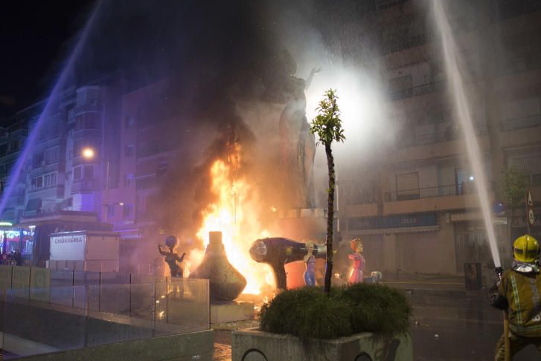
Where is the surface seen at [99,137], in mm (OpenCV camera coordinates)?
(-18322, -4582, 51164)

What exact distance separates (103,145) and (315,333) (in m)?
50.6

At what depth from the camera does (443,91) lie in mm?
32380

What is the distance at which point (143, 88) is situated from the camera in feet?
167

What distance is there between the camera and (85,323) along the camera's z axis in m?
8.03

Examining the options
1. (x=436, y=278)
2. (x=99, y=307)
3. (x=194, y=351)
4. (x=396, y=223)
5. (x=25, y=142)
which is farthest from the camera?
(x=25, y=142)

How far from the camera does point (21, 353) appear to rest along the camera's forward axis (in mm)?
8278

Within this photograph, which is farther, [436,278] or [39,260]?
[39,260]

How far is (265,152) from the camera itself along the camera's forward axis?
24.0 meters

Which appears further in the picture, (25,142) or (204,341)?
(25,142)

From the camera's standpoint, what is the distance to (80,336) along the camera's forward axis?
9088 millimetres

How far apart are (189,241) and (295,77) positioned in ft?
31.4

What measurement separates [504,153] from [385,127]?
8734 mm

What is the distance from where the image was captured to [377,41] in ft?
119

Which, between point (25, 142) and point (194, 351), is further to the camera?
point (25, 142)

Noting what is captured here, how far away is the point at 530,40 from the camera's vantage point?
94.6 feet

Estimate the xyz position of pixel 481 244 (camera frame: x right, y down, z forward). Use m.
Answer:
(13.22, 3.99, 29.22)

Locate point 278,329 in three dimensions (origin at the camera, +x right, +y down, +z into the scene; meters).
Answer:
(0.09, 1.55, 4.88)

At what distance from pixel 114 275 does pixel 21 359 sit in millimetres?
9504

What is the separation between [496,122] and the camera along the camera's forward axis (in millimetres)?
29393

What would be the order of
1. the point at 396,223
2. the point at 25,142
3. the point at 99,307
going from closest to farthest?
1. the point at 99,307
2. the point at 396,223
3. the point at 25,142

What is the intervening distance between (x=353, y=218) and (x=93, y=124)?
103ft

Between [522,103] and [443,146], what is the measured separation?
17.7 ft
